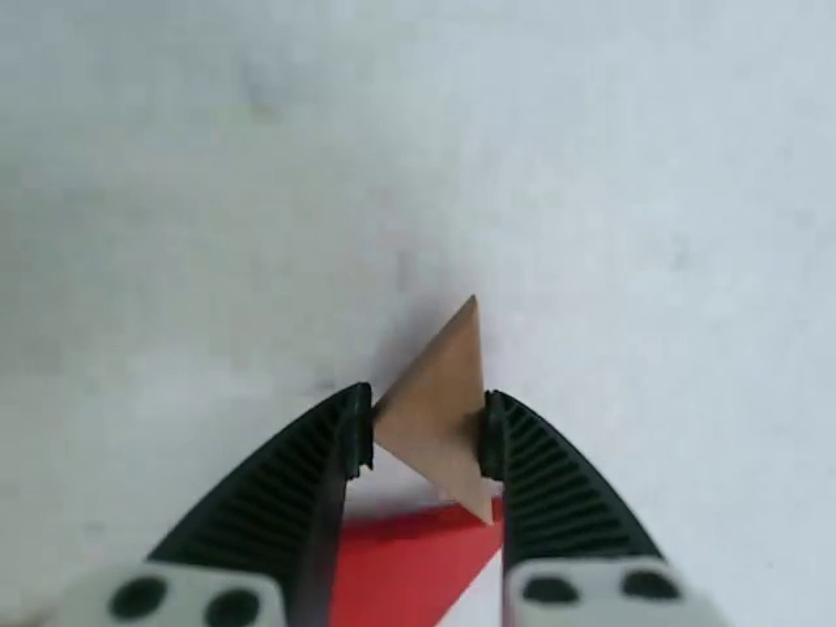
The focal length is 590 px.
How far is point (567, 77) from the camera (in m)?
0.105
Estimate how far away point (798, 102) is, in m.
0.106
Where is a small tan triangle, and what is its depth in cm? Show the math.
Location: (427, 414)
Endpoints: (377, 417), (479, 410)
Apparent size = sqrt((479 - 377)^2 + (417 - 410)^2) = 102 px
Physical size ≈ 2.0 cm
Depth = focal length * physical size / apparent size = 590 * 2.0 / 102 = 11.6 cm
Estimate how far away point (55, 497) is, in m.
0.135
